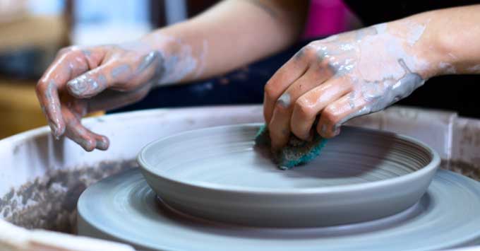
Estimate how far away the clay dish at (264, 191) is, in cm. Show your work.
Opposite edges: (137, 160), (439, 166)
True size ≈ 24.6 cm
Apparent size = sqrt((439 - 137)^2 + (166 - 160)^2) = 302 px
Focal length ≈ 1110 px
Distance from the camera = focal length * true size / apparent size = 1110 * 24.6 / 302 = 90.4 cm
